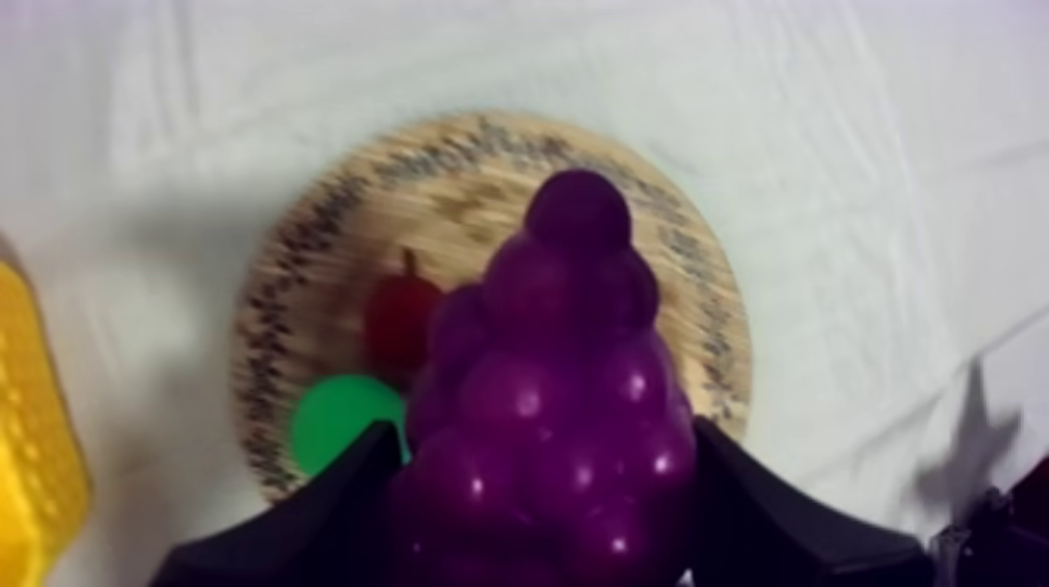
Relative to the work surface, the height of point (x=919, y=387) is 0.0 centimetres.
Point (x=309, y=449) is 5.5 centimetres above the work surface.
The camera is 35.9 centimetres above the work surface.
